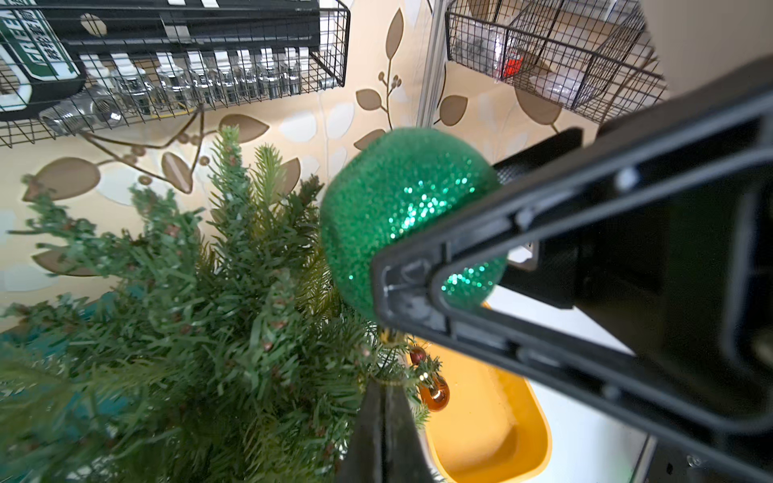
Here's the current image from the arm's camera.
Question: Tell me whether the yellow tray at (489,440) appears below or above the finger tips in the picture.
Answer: below

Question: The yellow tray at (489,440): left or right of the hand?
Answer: right

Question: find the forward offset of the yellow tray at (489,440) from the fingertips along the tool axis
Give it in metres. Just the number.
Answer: 0.164

